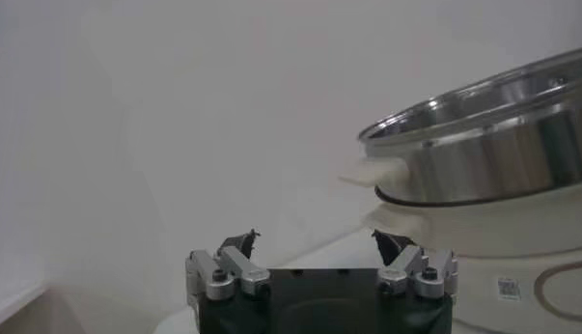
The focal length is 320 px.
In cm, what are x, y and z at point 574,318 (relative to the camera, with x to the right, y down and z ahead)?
(22.9, 12.2, 25.0)

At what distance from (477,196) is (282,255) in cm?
47.6

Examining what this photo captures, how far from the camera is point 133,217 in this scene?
24.36 inches

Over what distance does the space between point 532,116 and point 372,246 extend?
421 mm

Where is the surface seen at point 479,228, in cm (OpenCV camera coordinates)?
(15.8, 5.1, 26.1)

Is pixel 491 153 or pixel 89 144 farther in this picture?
pixel 89 144

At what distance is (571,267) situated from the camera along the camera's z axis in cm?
24.2

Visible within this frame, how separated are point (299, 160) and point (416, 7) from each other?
0.40m

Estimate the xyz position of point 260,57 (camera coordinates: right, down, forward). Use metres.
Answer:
(-0.059, -0.212, 0.614)

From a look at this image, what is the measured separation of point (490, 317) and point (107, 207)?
0.63 meters

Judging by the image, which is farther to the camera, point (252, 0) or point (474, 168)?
point (252, 0)

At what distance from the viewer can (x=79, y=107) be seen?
0.58 meters

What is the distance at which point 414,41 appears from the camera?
646mm

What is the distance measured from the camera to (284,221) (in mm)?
659

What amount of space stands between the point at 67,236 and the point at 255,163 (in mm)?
380

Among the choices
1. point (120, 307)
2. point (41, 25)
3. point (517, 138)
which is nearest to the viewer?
point (517, 138)

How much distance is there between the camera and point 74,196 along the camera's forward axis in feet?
1.96

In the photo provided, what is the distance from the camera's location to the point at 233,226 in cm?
64.9

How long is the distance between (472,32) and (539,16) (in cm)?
16.3

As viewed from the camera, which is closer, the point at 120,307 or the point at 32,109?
the point at 32,109

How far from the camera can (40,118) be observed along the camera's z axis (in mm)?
572

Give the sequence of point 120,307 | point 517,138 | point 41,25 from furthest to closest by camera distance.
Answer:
1. point 120,307
2. point 41,25
3. point 517,138

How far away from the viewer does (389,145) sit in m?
0.30
